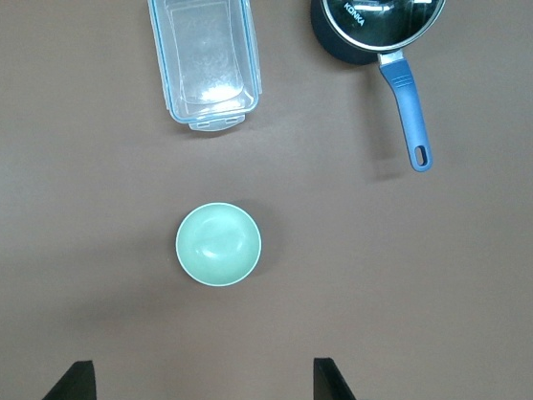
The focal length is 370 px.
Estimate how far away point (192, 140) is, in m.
0.612
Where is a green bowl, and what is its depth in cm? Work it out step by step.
Pixel: (219, 236)
Opposite edges: (176, 244), (260, 244)
Size in pixels = 260 - 176 = 84 px
Physical size: about 13.9 cm
Depth = focal length * physical size / size in pixels = 370 * 13.9 / 84 = 61.2 cm
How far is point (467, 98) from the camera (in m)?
0.593
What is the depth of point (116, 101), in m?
0.600
